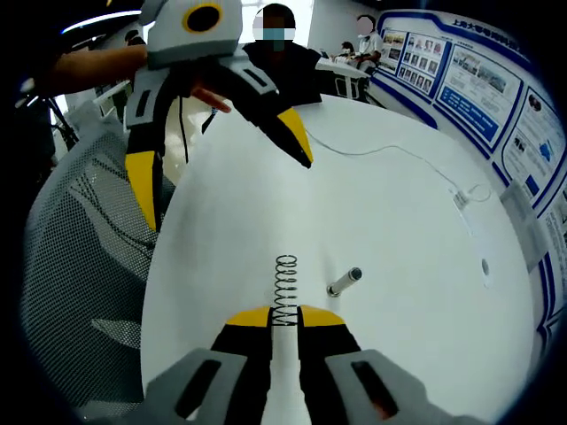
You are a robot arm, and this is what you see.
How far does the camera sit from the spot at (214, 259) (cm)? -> ~19.7 cm
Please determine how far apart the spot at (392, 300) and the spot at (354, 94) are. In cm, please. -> ~248.2 cm
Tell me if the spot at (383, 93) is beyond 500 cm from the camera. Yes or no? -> No
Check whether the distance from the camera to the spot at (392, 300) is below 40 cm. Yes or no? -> Yes
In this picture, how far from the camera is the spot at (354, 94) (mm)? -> ~1864 mm
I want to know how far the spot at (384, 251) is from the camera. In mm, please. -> ~224 mm
